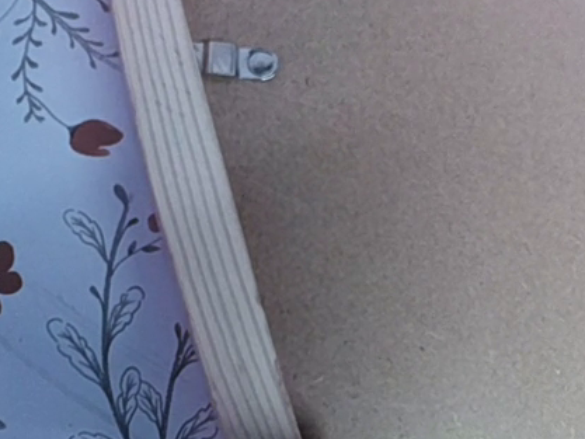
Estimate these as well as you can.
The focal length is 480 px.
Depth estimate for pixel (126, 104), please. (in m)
about 0.104m

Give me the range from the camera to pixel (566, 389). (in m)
about 0.120m

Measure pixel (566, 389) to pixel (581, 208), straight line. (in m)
about 0.054m

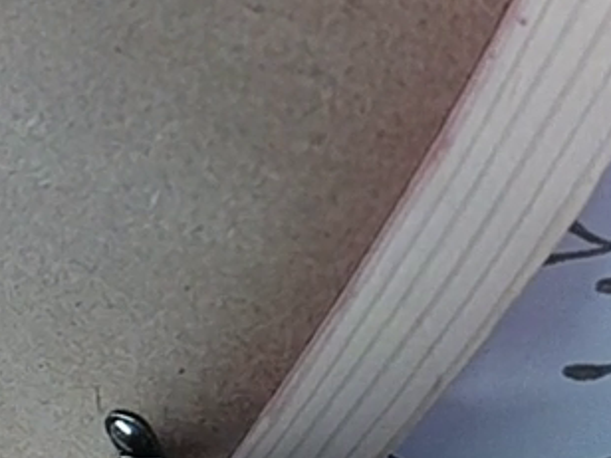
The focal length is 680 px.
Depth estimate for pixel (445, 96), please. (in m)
about 0.073m

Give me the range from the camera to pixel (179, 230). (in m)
about 0.087m

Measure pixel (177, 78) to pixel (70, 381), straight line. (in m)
about 0.056m

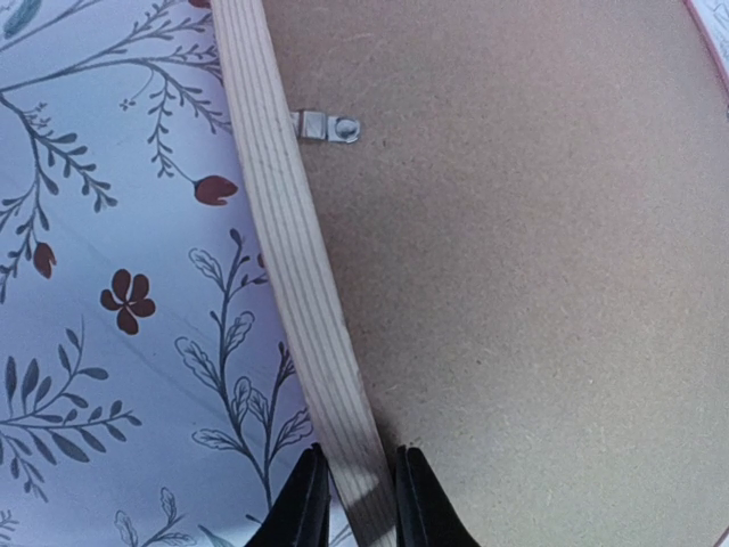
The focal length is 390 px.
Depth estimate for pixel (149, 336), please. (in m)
about 0.095m

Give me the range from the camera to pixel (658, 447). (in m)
about 0.125m

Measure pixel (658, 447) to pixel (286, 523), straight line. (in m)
about 0.163m

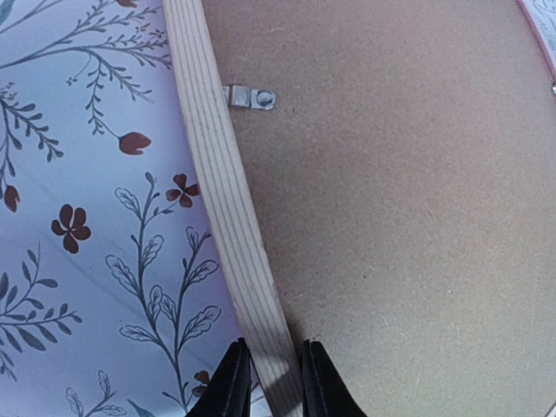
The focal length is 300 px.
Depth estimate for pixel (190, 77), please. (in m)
about 0.090m

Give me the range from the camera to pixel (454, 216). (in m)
about 0.119m

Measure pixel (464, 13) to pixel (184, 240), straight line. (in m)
about 0.207m

